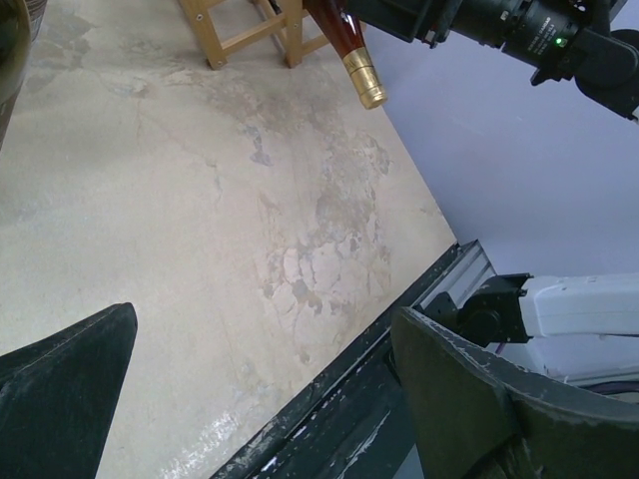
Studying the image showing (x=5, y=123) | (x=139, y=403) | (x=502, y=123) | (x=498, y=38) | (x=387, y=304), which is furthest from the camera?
(x=502, y=123)

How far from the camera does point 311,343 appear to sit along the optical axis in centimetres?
47.3

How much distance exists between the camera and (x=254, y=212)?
0.485 m

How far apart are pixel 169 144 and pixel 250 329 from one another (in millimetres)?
209

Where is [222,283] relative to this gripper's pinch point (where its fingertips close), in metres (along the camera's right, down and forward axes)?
(-0.077, 0.019, 0.275)

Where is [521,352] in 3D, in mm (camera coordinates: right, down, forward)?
(358, 202, 793)

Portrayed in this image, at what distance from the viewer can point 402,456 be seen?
0.493m

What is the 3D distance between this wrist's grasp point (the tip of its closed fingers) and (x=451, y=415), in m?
0.071

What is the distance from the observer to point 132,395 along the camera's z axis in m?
0.326

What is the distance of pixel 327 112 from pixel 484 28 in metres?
0.288

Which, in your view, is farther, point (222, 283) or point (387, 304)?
point (387, 304)

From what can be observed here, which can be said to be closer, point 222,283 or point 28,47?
point 28,47

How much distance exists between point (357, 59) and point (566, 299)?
34.0 cm

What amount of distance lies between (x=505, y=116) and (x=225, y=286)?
566 mm

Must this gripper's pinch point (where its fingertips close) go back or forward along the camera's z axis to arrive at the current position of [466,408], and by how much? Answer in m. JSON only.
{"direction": "back", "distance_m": 0.056}

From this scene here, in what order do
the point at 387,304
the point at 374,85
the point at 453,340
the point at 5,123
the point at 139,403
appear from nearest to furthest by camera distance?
the point at 453,340 < the point at 5,123 < the point at 139,403 < the point at 374,85 < the point at 387,304

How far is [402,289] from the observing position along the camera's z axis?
24.75 inches

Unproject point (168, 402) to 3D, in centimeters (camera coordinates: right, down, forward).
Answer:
(-12.5, 13.4, 34.4)

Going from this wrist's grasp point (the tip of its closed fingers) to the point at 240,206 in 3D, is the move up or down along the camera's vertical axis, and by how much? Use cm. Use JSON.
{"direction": "up", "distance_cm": 6.2}

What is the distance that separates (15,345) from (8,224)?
93 millimetres

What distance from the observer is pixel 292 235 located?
514 millimetres

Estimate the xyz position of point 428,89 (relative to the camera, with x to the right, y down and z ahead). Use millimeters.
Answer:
(195, -270, 791)

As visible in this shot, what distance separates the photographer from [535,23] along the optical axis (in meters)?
0.396

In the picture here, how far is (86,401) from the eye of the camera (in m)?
0.105

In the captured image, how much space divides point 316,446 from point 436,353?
0.363 metres

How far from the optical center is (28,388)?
0.080m

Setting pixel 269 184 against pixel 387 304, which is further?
pixel 387 304
